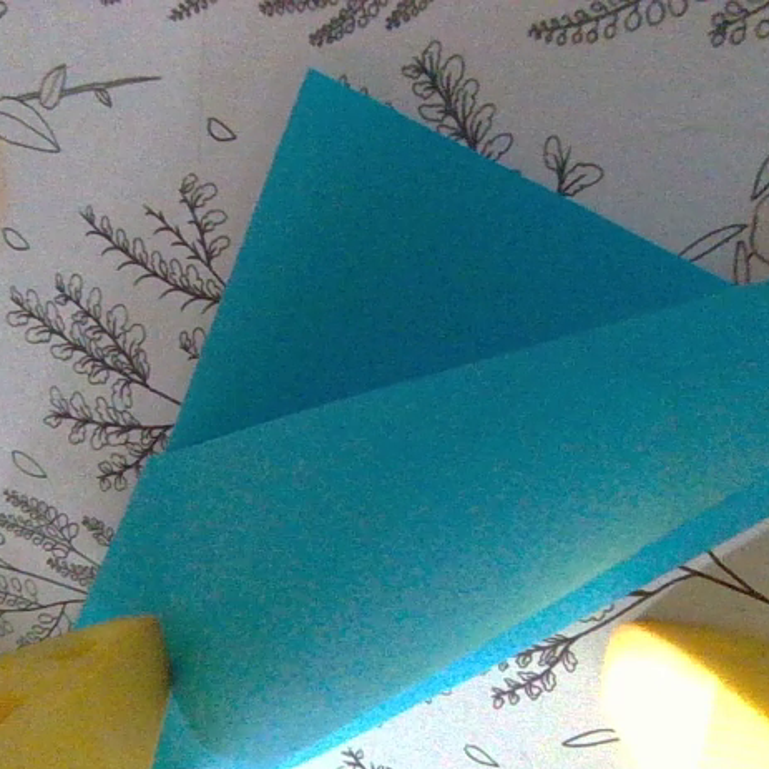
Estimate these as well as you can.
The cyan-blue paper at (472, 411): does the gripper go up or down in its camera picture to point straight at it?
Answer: up
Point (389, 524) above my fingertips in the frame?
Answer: yes
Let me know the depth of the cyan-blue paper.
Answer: 7.7 centimeters
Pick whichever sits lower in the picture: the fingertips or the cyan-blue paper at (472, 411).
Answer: the fingertips
